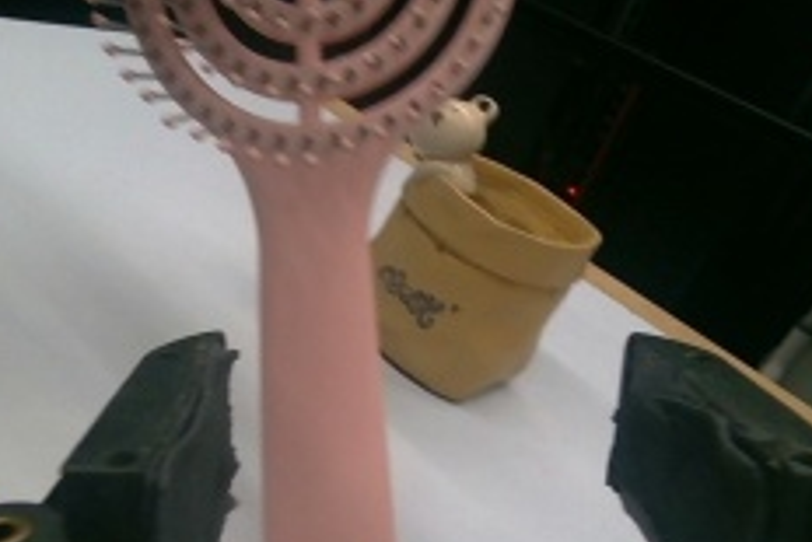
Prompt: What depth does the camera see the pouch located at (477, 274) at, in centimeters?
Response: The camera is 27.7 cm from the pouch located at (477, 274).

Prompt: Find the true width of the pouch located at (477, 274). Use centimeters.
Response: Probably around 7.2 cm.

